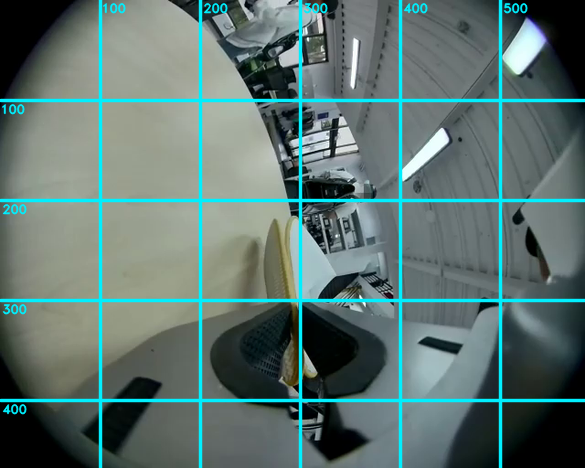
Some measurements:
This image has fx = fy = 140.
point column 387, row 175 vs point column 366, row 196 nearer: Point column 366, row 196.
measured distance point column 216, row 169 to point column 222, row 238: 12.4 cm.
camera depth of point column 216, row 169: 21.4 cm.
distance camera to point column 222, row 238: 20.5 cm.
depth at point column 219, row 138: 23.3 cm.
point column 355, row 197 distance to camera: 129.7 cm.
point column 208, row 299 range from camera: 14.7 cm.
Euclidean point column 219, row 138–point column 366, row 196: 142.9 cm.
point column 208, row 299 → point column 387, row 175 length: 367.2 cm.
